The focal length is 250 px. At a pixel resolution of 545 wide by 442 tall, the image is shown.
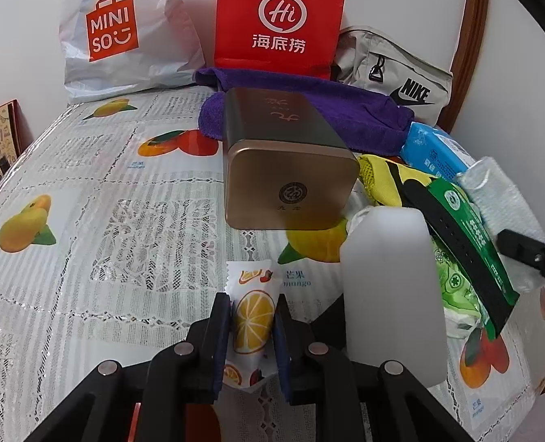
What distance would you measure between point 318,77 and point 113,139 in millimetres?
390

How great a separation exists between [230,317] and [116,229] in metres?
0.108

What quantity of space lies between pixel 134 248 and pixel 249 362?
10.0cm

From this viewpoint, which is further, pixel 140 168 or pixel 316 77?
pixel 316 77

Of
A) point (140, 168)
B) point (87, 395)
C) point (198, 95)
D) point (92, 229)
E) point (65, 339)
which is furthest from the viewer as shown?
point (198, 95)

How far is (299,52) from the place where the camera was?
1.280ft

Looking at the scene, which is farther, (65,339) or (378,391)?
(65,339)

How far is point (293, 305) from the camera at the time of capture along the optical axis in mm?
134

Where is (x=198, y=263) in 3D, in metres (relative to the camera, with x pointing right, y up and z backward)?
(-0.044, -0.025, -0.143)

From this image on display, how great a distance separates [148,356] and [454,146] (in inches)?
14.67

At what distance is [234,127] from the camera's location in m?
0.148

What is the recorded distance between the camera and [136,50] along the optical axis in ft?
0.877

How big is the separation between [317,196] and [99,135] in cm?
25.8

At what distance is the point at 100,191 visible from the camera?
6.68 inches

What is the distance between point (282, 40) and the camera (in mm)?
369

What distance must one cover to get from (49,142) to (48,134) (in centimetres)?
4.1

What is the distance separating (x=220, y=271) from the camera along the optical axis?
0.465 ft

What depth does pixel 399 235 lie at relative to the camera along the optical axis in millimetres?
97

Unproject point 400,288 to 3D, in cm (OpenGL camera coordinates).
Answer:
(5.1, -2.5, -8.6)

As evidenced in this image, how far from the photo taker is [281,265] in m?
0.153

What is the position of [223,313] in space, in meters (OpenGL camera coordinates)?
(-0.019, -0.037, -0.094)

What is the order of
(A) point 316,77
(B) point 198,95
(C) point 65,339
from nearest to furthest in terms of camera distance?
1. (C) point 65,339
2. (B) point 198,95
3. (A) point 316,77
